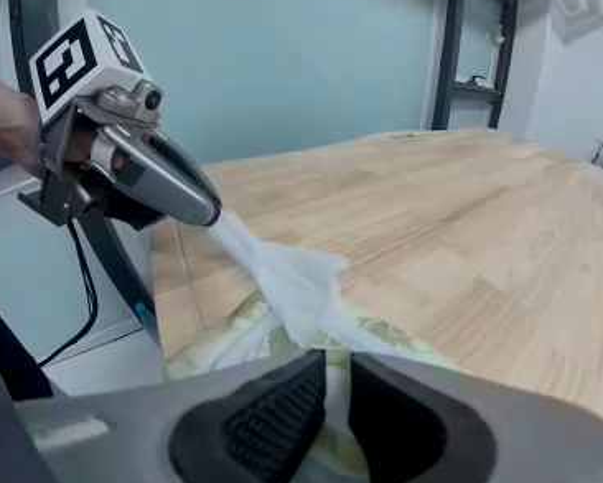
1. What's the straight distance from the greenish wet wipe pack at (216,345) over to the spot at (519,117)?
2444 mm
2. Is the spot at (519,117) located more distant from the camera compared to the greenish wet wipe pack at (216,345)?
yes
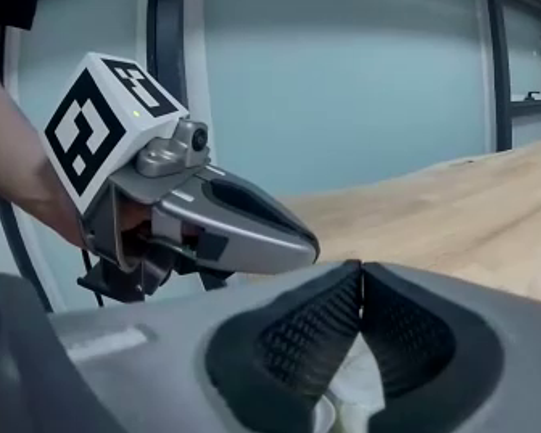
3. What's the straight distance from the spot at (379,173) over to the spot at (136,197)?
1117 mm
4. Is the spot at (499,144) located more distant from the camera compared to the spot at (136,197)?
yes
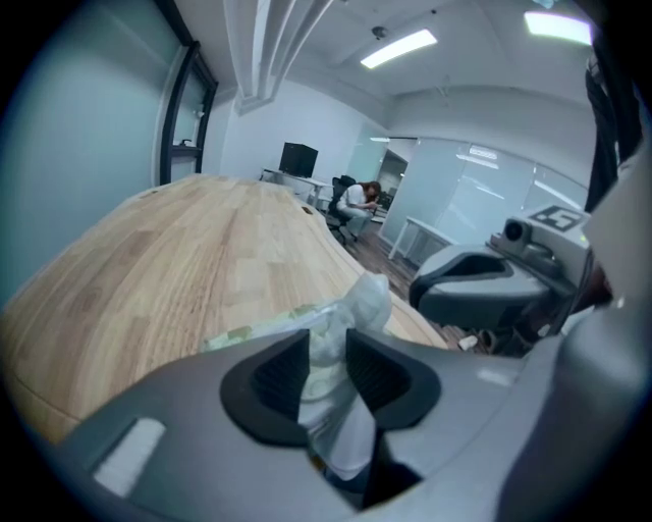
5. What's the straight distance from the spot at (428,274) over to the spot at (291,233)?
376 mm
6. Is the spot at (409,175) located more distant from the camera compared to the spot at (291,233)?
yes
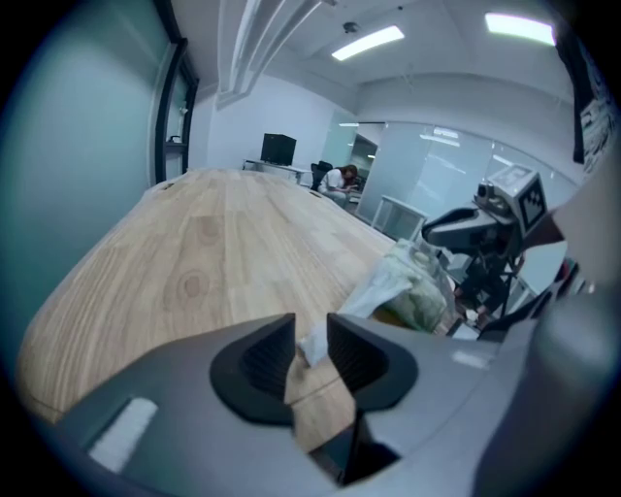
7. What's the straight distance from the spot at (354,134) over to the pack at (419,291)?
4672 mm
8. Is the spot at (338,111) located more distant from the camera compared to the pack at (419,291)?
yes
